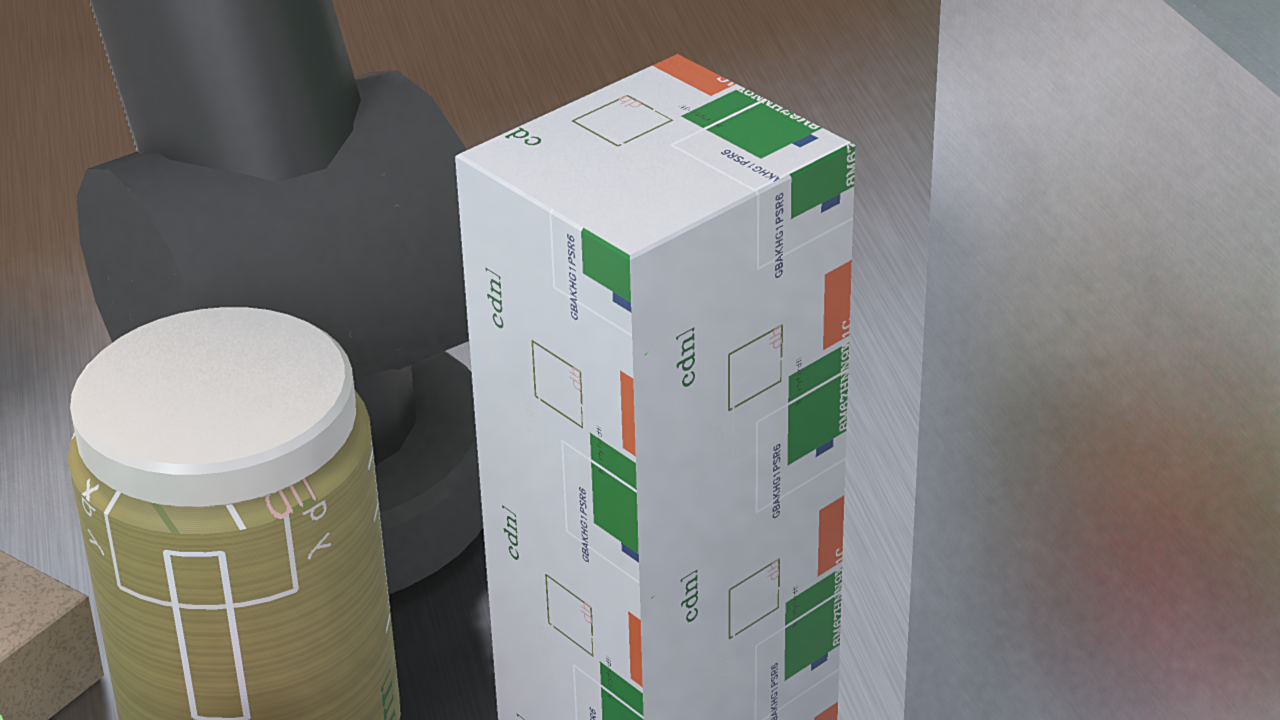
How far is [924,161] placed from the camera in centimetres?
106.2

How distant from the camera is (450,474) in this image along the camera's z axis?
0.838 m

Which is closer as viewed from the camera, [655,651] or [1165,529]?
[1165,529]

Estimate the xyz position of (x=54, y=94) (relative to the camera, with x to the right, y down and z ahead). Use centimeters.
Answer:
(-26.2, -11.9, 112.6)

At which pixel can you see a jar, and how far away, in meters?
(233, 522), 0.688 meters

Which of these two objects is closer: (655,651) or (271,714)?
(655,651)

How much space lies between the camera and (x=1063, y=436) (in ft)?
1.669

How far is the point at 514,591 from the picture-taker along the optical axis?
2.321 feet

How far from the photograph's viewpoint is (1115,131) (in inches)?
18.06

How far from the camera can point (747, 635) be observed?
27.49 inches

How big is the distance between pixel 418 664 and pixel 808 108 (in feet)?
1.257

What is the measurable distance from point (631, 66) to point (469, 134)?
91mm

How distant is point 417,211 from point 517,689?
6.33 inches

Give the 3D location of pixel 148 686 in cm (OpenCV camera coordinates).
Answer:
(-14.3, 9.5, 72.9)

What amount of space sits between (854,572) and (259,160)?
0.242m

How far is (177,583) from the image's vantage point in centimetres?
69.8

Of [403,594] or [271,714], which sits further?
[403,594]

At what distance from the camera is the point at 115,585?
71.1 cm
